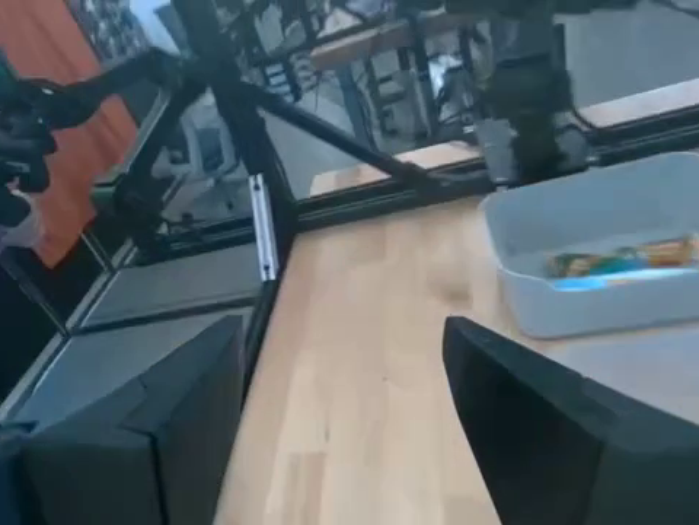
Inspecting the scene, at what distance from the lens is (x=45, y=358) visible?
6.868 ft

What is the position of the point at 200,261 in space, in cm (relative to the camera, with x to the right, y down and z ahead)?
(-24.2, -0.1, 74.4)

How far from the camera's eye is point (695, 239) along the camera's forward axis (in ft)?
1.505

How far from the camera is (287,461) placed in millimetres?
410

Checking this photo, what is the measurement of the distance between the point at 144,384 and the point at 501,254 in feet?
1.619

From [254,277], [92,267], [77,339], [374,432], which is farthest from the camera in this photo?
[92,267]

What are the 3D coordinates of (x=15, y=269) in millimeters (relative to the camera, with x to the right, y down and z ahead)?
(-1521, 30, 2002)

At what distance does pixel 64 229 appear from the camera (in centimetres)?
230.0

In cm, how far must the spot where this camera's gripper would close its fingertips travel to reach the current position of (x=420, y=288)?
44.1

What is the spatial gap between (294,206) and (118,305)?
1.962 metres

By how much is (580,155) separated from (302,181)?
1.254ft

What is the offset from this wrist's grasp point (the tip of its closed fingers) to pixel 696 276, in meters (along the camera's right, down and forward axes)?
(0.265, -0.007, 0.274)

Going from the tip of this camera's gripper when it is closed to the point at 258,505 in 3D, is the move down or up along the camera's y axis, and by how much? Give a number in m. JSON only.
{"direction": "down", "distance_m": 0.183}

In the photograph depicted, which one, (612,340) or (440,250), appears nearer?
(612,340)

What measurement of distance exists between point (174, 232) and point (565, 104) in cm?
60.2

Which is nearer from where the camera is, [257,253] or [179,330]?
[257,253]

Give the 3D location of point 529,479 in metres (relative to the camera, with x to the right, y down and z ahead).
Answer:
(0.029, 0.035, 0.079)

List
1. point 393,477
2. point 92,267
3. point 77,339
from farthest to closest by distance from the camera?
point 92,267 → point 77,339 → point 393,477

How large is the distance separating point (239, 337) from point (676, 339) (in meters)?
0.425

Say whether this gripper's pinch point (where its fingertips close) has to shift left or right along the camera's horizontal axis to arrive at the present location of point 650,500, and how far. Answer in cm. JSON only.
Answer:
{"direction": "right", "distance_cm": 3.3}

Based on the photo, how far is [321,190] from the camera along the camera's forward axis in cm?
77.6

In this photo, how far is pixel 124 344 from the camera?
2.000 meters

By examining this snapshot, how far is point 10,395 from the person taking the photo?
1.932m

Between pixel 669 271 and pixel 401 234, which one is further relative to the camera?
pixel 401 234

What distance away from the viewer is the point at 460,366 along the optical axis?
10.6 centimetres

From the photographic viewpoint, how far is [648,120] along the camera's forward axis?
0.648 metres

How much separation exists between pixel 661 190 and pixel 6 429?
233.9cm
